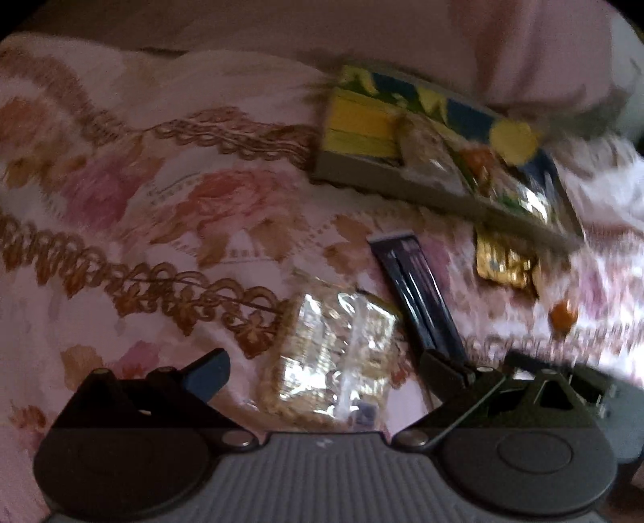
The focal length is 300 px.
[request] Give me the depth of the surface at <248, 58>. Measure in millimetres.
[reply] 320
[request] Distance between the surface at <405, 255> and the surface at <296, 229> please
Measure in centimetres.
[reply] 9.4
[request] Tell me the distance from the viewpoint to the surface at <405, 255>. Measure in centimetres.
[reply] 24.5
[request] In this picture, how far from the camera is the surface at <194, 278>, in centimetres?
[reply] 19.6
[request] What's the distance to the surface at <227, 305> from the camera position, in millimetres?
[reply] 191
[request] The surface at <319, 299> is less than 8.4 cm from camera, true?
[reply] No.
